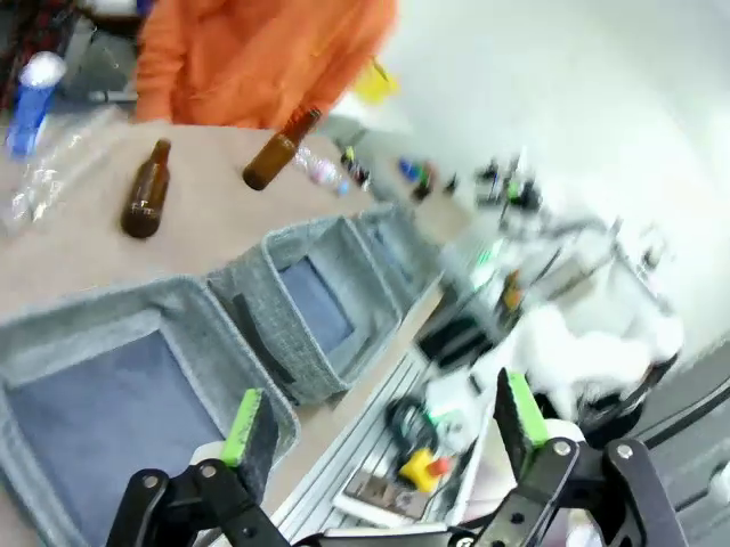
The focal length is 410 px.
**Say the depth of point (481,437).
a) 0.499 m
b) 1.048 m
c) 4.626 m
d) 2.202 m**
b

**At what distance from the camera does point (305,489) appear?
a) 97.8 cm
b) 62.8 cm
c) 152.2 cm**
b

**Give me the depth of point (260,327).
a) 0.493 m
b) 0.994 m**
a

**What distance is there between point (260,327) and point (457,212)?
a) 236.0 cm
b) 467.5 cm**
a

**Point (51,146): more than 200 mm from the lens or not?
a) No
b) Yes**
b

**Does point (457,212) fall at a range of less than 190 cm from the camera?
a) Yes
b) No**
b

